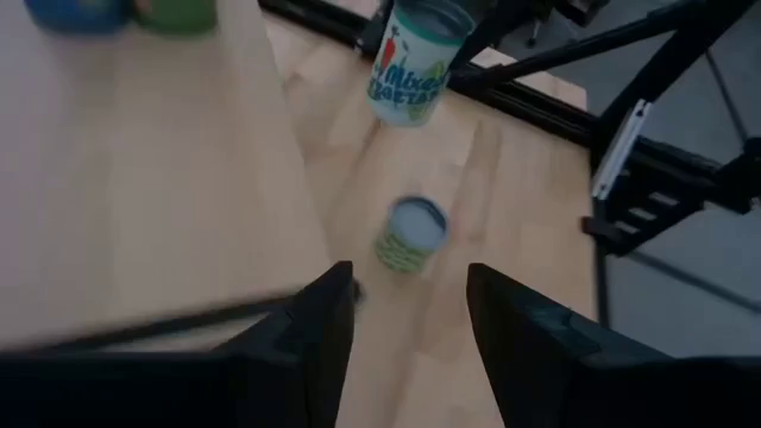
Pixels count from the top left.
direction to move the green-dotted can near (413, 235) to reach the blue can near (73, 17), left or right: left
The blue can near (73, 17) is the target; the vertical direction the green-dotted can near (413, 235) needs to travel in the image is up.
